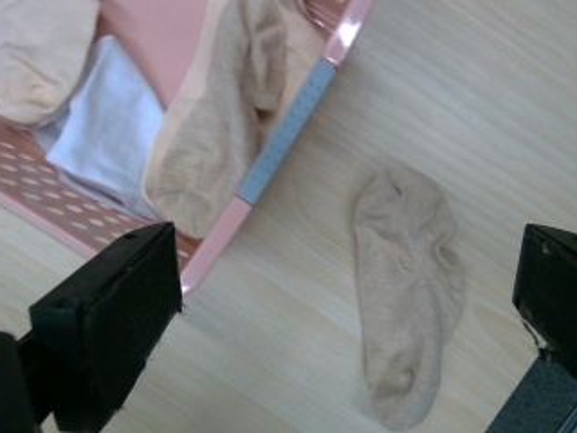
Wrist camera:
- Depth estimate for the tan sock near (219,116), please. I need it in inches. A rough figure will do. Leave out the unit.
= 10
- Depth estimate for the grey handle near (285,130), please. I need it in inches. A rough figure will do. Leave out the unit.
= 8
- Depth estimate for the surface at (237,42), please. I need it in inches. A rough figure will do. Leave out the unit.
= 9
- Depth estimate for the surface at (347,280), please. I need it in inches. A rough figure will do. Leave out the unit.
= 11
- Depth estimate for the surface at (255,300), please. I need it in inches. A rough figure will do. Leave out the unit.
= 11
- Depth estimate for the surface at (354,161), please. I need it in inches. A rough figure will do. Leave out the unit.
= 11
